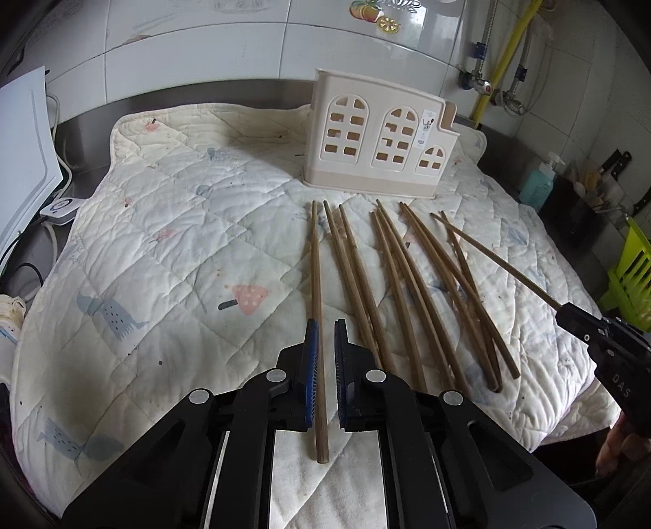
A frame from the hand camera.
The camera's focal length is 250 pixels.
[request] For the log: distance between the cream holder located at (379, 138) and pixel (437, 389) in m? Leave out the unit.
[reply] 0.256
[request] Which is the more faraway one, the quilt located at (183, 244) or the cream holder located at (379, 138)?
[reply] cream holder
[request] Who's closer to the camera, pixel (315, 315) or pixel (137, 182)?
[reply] pixel (315, 315)
